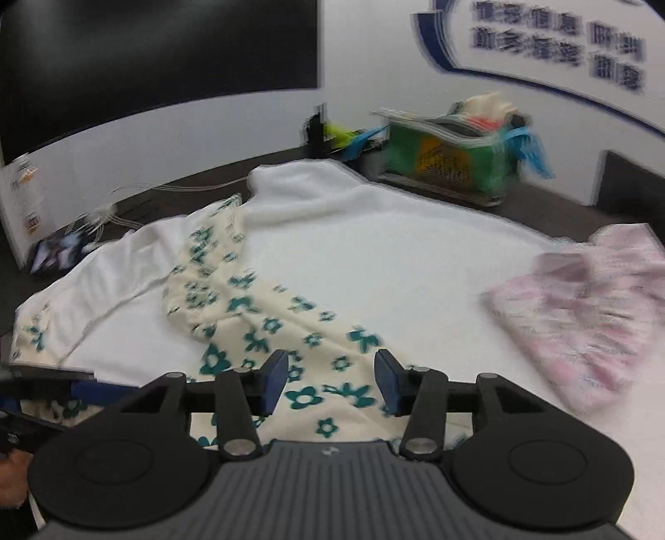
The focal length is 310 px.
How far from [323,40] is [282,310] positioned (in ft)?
9.165

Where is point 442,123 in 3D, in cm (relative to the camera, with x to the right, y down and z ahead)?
(22.1, -31.7, 53.4)

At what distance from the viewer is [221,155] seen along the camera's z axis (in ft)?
6.568

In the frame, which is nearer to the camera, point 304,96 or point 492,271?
point 492,271

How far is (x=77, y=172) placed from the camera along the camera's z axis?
128.4 cm

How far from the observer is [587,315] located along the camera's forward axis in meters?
0.237

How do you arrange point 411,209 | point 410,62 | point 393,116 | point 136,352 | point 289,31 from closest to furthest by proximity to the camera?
point 136,352
point 411,209
point 393,116
point 289,31
point 410,62

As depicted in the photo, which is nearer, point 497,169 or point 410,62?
point 497,169

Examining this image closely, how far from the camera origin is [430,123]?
544 millimetres

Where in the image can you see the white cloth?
(374, 249)

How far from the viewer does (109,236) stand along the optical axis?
0.444 metres

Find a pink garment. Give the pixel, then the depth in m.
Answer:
[590,308], 0.240 m

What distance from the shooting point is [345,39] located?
7.260 ft

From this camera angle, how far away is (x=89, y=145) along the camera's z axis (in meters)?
1.272

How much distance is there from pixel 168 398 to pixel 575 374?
0.282 m

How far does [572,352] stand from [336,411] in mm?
214

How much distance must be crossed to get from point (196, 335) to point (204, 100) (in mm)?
2065

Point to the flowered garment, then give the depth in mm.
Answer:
(266, 328), 234 mm

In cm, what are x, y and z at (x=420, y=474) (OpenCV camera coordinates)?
(1.6, 3.6, 4.8)

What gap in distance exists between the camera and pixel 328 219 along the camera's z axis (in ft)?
1.515
